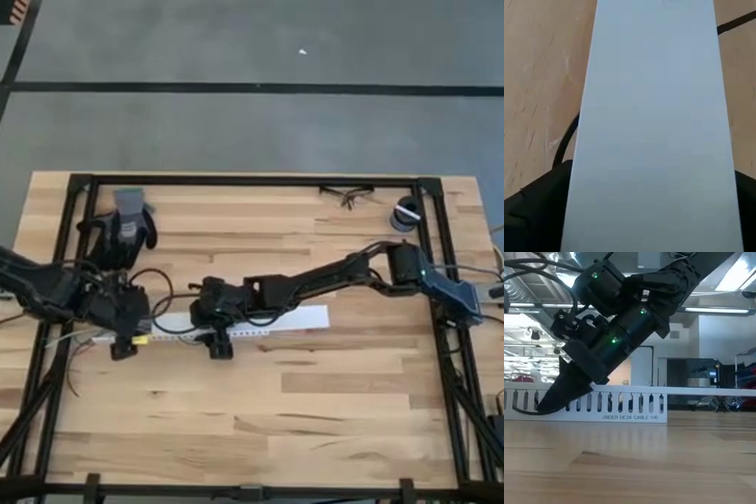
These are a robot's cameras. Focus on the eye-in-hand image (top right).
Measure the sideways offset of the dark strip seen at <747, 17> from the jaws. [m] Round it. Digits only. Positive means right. +0.08
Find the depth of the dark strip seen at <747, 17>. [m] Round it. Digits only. 0.16
